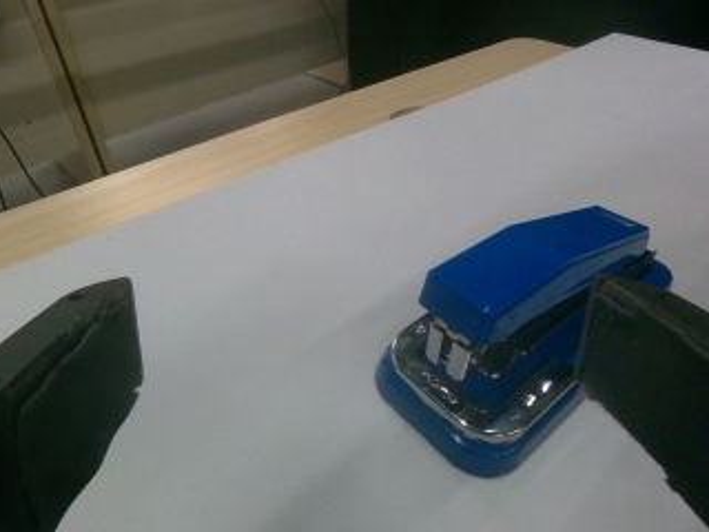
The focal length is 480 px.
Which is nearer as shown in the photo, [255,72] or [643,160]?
[643,160]

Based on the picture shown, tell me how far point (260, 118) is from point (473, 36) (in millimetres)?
750

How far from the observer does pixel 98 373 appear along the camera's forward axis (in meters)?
0.072

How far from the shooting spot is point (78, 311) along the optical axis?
72mm

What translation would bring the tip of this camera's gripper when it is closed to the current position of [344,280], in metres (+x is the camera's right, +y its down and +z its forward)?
(-0.004, -0.001, 0.110)

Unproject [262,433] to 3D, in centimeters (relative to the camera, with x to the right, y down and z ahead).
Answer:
(-3.2, 5.9, 16.6)

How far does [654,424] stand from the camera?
76 mm

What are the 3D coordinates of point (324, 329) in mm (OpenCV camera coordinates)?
(-13, 27, 202)

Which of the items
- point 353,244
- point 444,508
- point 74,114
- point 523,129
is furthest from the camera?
point 74,114

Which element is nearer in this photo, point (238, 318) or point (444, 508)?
point (444, 508)

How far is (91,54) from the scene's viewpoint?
3.755ft

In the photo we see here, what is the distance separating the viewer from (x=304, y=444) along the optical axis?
0.535 feet

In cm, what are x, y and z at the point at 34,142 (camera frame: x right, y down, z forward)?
(-80.4, -31.0, 113.4)

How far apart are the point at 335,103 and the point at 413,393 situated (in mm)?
329

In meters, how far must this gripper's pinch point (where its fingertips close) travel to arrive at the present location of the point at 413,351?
0.065

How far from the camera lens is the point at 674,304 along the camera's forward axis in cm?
7.7

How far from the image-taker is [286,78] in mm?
1556

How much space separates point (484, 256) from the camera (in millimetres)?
148

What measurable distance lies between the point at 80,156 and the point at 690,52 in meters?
1.302

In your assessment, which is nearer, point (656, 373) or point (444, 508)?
point (656, 373)

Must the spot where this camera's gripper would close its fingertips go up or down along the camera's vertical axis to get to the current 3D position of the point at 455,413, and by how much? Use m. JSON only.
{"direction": "down", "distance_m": 0.039}

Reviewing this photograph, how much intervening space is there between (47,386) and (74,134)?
137.9 centimetres

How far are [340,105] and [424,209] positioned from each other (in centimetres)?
20.1

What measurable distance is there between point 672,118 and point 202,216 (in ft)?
1.058

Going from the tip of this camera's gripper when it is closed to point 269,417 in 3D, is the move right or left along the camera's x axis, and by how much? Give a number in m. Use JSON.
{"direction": "left", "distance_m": 0.030}

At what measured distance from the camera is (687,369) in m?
0.069

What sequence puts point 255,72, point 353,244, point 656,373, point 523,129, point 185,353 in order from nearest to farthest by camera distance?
point 656,373, point 185,353, point 353,244, point 523,129, point 255,72
